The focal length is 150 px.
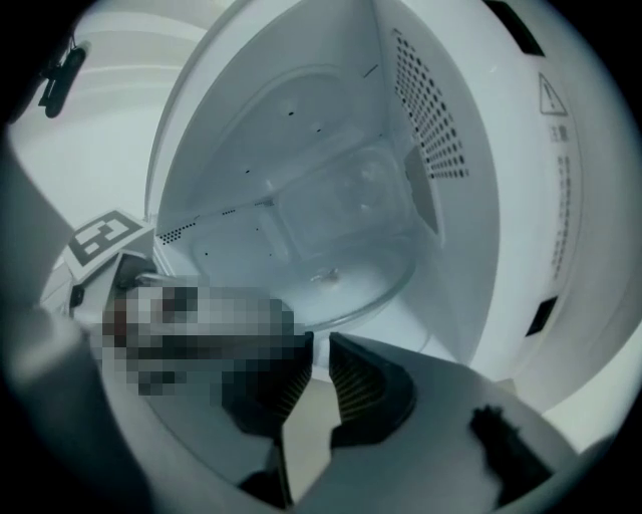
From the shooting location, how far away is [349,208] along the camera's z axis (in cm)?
29.5

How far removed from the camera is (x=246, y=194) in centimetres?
24.0

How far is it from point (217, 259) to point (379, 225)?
0.302m

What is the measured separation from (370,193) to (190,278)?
33.1cm

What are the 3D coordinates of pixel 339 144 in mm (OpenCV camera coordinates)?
(28, -180, 210)

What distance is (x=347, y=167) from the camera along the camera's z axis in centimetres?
25.5

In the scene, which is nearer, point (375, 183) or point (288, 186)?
point (375, 183)

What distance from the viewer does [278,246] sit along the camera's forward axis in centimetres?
36.1

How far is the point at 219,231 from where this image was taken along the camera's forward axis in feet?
0.768

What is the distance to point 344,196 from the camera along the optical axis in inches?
11.30

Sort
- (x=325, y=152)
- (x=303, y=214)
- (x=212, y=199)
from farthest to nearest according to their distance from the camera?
(x=303, y=214), (x=325, y=152), (x=212, y=199)

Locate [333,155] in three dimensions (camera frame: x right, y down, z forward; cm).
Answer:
(2.0, -17.7, 23.6)

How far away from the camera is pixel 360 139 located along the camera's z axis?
0.200 metres

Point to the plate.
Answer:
(351,270)

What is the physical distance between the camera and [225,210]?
0.231 meters

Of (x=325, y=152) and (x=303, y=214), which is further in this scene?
(x=303, y=214)

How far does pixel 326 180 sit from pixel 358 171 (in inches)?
2.60

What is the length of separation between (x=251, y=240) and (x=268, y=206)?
0.093 metres
